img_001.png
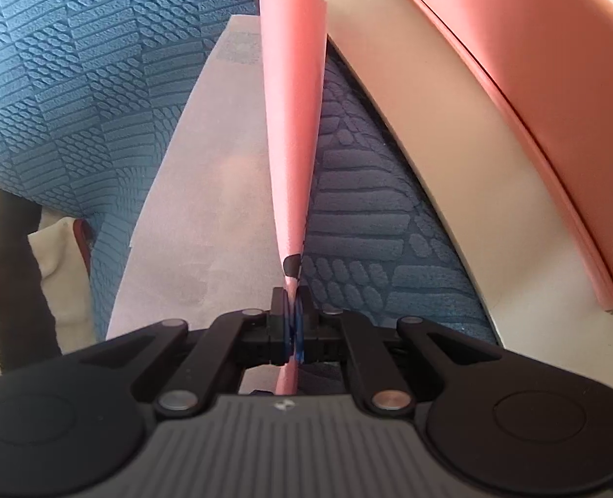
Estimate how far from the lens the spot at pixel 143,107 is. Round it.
Its depth is about 32 cm.

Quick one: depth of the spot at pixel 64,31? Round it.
Looks like 22 cm.

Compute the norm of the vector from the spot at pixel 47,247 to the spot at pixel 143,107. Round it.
approx 21 cm

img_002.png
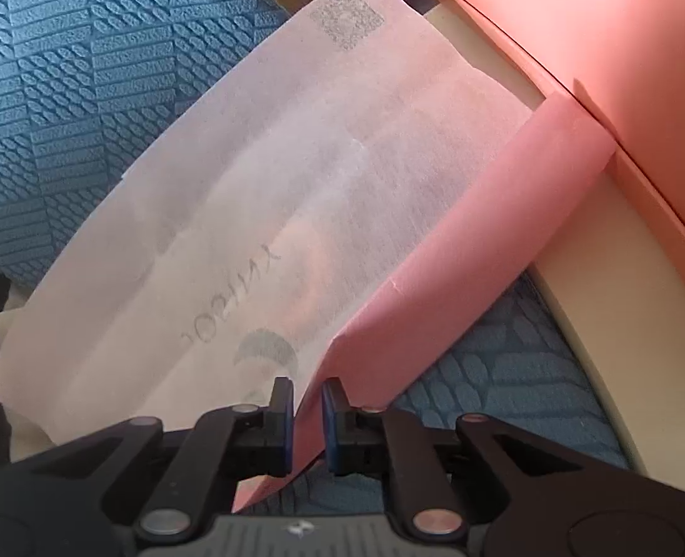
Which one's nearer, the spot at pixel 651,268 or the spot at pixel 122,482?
The closer one is the spot at pixel 122,482.

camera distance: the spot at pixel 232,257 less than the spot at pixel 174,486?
No

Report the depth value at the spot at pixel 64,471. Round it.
Close to 7 cm.

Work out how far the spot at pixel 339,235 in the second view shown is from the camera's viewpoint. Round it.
It's roughly 22 cm from the lens.

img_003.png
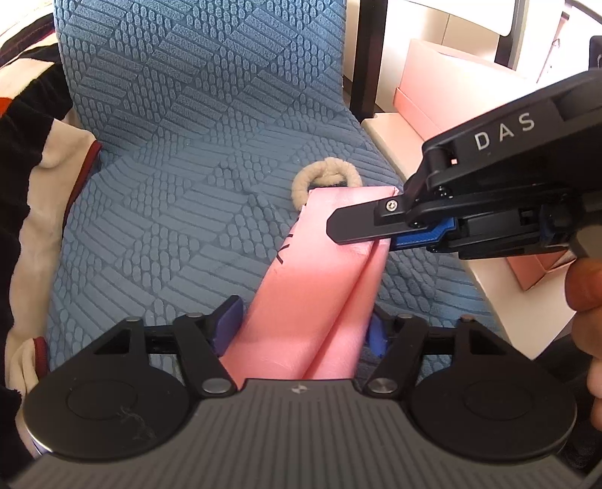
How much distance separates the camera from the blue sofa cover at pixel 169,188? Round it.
Around 26 cm.

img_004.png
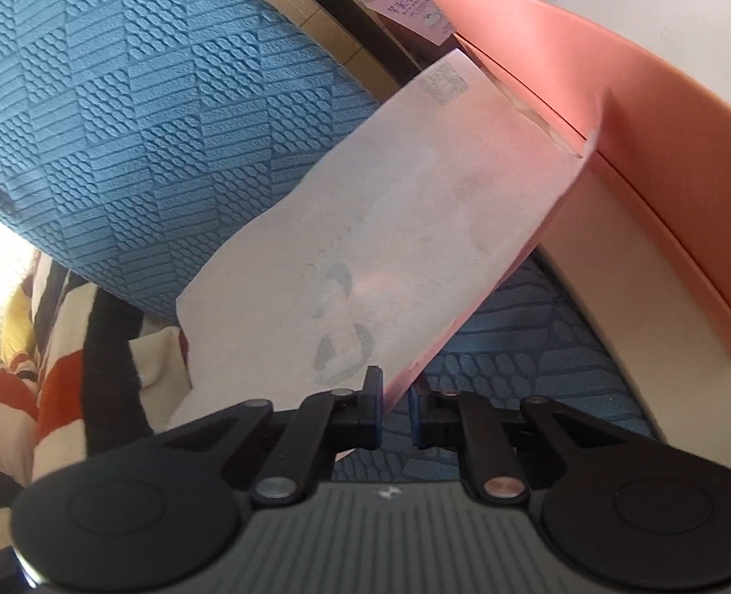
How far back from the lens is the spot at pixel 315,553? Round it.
The spot at pixel 315,553 sits about 4 cm away.

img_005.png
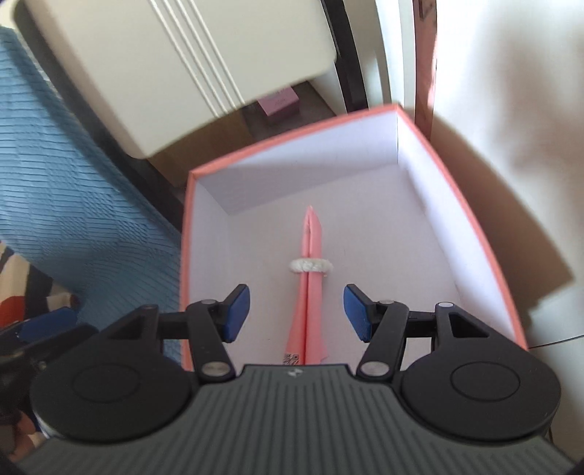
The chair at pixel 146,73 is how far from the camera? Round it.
Maybe 22 cm.

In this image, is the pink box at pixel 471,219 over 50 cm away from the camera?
No

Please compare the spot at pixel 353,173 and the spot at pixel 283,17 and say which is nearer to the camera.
The spot at pixel 283,17, it seems.

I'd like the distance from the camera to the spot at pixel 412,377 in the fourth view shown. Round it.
13 cm, roughly.

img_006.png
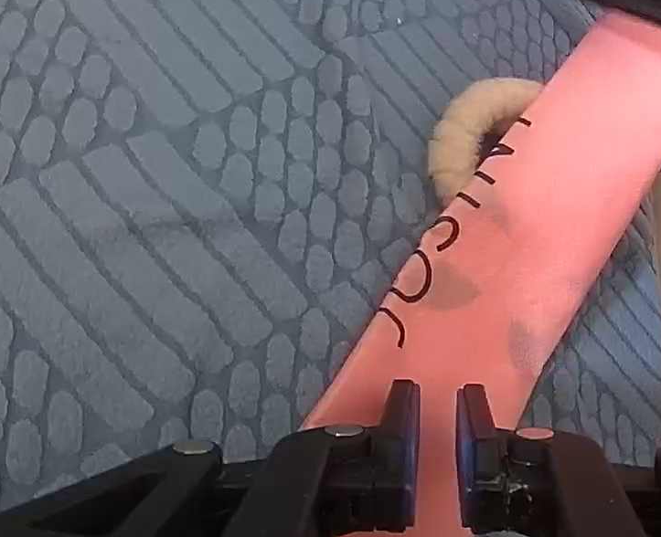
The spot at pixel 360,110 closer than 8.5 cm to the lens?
No

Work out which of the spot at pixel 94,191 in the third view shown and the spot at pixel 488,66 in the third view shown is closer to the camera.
the spot at pixel 94,191 in the third view shown

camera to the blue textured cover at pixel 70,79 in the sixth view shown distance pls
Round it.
It's roughly 16 cm from the lens.

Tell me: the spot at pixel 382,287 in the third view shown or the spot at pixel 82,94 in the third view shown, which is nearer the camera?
the spot at pixel 382,287 in the third view shown

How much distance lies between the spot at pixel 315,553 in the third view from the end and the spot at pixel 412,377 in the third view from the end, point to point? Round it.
9 cm

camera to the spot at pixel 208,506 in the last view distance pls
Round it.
9 cm.

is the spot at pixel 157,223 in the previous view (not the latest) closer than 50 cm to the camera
Yes

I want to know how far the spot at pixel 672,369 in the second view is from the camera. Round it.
Its depth is about 14 cm.

